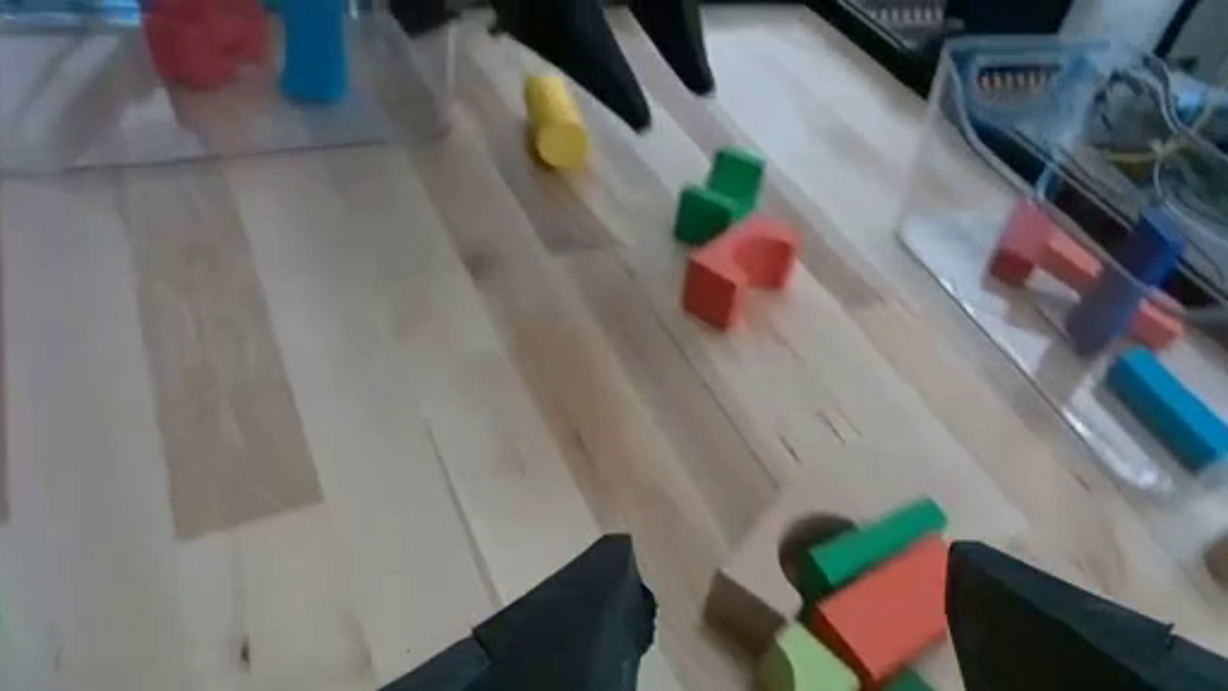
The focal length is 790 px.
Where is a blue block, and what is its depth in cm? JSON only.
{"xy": [1200, 440], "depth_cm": 38.2}
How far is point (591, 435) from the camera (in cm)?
32.8
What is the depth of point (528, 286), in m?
0.380
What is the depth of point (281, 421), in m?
0.300
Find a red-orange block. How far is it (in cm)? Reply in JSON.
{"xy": [879, 620], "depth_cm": 26.2}
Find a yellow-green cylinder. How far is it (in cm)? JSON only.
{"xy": [560, 135], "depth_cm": 43.5}
